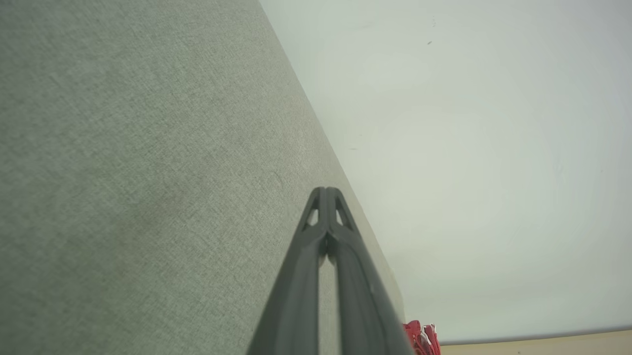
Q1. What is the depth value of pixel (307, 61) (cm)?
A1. Approx. 55.0 centimeters

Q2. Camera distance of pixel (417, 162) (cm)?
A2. Approx. 66.1 centimeters

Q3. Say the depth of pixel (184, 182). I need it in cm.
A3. Approx. 15.1 centimeters

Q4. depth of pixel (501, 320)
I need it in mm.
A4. Approx. 1025 millimeters

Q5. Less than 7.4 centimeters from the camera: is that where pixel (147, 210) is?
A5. Nope

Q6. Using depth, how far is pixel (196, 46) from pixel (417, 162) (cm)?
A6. Approx. 60.6 centimeters

